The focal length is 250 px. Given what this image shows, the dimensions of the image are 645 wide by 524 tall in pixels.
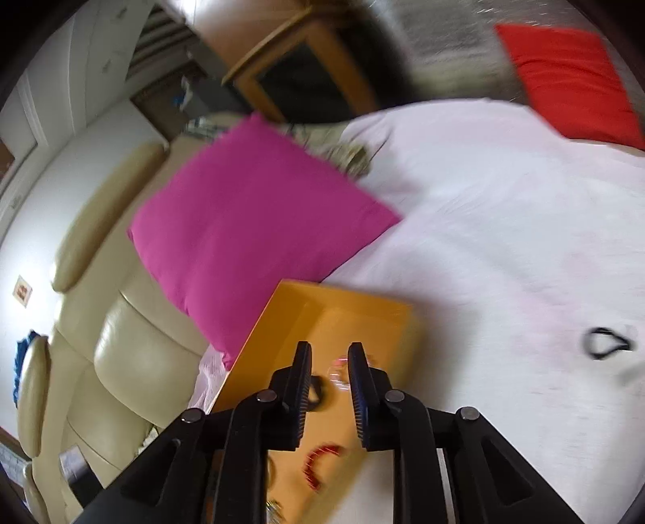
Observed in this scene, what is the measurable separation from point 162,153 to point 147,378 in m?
0.600

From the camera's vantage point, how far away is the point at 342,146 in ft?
1.406

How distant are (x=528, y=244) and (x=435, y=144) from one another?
257 mm

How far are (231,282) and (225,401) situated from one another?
16.6 cm

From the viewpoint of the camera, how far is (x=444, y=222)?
1.080 ft

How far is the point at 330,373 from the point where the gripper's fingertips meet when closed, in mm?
169

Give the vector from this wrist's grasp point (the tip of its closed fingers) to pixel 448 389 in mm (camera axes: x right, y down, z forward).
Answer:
(117, 66, 71)

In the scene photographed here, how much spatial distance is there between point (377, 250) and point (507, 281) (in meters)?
0.200

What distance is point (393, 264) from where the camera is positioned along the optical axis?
33.5 centimetres

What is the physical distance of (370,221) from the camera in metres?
0.377

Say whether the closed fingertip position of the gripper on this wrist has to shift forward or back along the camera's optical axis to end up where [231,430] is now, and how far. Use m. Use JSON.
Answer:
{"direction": "back", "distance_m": 0.073}

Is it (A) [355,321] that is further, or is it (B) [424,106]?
(B) [424,106]

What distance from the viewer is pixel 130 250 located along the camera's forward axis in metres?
0.456

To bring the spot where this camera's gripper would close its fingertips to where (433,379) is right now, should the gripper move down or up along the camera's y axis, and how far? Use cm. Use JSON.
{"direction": "down", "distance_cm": 6.0}

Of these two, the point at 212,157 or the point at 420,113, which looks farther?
the point at 420,113

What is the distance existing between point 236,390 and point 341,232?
0.273 m

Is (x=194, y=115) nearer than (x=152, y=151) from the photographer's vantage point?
No

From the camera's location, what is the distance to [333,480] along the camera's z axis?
0.511 feet

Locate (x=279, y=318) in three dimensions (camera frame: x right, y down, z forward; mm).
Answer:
(-64, 51, 339)

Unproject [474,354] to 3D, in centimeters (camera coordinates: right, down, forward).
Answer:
(14.7, 7.1, 20.5)

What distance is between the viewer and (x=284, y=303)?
0.342m

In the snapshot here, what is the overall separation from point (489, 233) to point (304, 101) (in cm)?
74.1

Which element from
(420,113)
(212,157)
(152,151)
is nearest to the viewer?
(212,157)

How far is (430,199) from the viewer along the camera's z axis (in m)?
0.396

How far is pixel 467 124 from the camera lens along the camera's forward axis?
33.9cm

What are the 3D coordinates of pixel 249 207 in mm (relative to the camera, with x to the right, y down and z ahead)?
(-111, -109, 341)

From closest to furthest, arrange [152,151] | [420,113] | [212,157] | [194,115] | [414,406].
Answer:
[414,406]
[212,157]
[420,113]
[152,151]
[194,115]
